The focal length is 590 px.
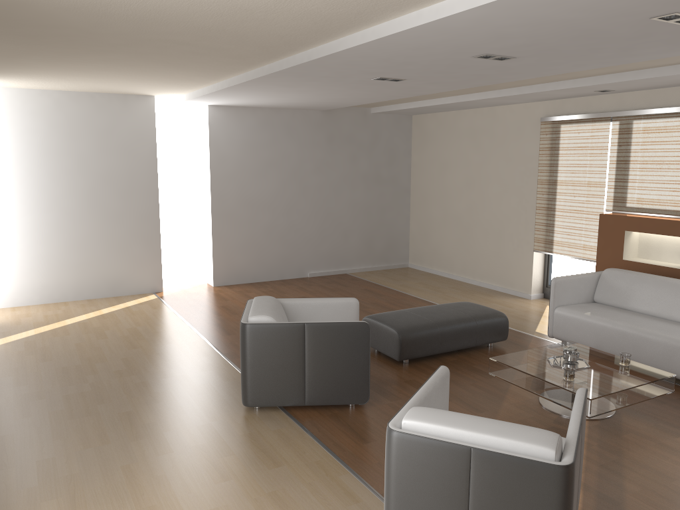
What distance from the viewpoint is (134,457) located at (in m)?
3.55

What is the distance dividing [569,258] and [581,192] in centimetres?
95

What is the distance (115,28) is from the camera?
374cm

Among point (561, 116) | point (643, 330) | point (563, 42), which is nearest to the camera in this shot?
point (563, 42)

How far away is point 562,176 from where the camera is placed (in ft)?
23.2

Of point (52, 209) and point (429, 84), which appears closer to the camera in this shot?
point (429, 84)

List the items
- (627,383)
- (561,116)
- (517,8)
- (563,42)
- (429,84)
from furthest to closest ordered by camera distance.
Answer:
(561,116) → (429,84) → (627,383) → (563,42) → (517,8)

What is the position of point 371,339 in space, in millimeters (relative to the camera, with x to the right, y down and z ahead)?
(292, 785, 5459)

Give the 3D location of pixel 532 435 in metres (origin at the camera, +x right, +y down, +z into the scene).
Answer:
(0.76, 0.71, 2.32)

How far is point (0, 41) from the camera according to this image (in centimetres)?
415

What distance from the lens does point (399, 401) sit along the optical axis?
4395 millimetres

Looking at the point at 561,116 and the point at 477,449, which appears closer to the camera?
the point at 477,449

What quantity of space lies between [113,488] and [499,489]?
6.90ft

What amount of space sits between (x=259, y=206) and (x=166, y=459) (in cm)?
535

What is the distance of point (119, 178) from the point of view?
754 cm

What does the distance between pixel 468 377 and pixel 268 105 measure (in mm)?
4860

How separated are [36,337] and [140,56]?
10.1 ft

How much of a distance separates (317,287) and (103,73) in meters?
3.99

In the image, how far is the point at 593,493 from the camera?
3191mm

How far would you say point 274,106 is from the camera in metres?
8.16

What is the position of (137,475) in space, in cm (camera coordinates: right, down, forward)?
(-115, 125, 335)

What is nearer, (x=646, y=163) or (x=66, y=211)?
(x=646, y=163)

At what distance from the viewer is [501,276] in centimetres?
811
